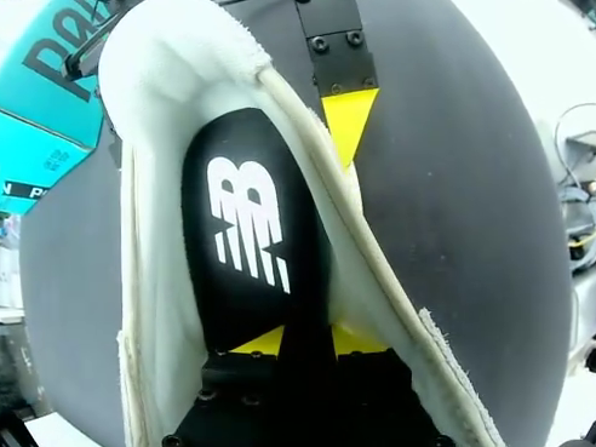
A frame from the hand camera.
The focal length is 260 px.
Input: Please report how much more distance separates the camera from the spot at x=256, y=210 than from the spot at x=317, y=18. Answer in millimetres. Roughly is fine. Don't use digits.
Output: forty-one millimetres
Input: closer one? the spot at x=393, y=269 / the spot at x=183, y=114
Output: the spot at x=183, y=114
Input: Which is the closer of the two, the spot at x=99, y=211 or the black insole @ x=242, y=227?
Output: the black insole @ x=242, y=227
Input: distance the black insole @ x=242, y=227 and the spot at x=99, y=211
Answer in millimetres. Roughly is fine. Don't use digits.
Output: one hundred seventy-six millimetres
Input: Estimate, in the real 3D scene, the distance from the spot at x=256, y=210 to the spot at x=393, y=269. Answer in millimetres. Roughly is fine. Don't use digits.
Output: seventy-eight millimetres
